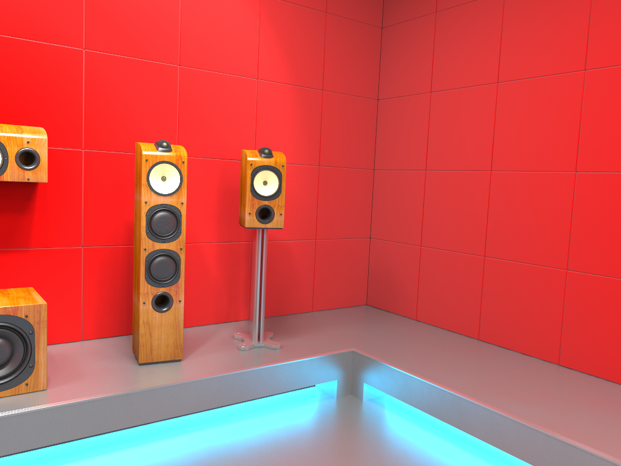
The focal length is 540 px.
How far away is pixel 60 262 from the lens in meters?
2.74

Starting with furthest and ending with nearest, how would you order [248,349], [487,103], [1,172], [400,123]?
[400,123] > [487,103] > [248,349] > [1,172]

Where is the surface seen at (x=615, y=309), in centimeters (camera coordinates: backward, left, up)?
(-256, -145, -36)

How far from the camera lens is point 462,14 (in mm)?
3256

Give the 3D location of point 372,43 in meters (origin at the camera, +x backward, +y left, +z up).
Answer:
(-3.79, -0.44, 1.33)

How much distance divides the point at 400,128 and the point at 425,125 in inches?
8.9

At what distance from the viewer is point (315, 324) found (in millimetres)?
3390

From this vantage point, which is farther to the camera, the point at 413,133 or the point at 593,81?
the point at 413,133

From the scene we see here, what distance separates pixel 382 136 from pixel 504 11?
1.15 metres

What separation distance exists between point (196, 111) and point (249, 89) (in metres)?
0.38

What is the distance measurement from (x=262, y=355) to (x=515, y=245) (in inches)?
59.5

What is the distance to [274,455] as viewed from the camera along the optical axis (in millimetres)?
2240

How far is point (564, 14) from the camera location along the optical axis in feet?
8.99

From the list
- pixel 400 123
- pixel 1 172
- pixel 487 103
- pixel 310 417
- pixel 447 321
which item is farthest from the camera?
pixel 400 123

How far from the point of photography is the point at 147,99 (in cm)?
291

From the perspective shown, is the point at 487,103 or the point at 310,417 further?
the point at 487,103

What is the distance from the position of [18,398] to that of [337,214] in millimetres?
2266

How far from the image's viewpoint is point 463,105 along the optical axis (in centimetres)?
326

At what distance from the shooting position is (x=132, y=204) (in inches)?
115

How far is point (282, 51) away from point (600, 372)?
2.53 meters

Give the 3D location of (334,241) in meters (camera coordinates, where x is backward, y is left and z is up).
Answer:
(-3.77, -0.17, -0.06)

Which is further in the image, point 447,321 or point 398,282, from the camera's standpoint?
point 398,282

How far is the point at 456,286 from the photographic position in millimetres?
3327
